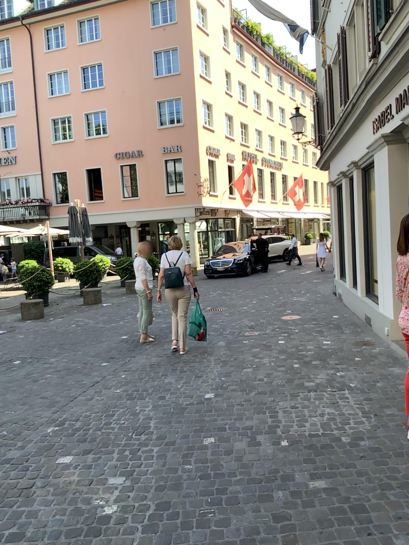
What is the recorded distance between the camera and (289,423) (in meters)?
3.68

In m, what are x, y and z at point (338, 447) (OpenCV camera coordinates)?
(0.94, 1.25, 3.22)

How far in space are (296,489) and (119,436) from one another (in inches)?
62.9

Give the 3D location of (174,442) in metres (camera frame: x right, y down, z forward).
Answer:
(-0.24, 1.33, 3.52)

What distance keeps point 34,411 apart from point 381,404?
3232mm

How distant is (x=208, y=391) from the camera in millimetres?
4609

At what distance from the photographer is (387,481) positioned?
2744mm

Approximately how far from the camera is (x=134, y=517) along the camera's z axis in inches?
103

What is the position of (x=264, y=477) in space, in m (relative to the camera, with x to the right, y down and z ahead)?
(0.38, 1.32, 2.91)

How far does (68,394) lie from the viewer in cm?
488

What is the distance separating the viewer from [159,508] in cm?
267

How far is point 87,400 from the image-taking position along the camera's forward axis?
4641 mm

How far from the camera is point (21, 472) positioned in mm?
3217

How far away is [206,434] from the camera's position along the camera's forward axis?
142 inches
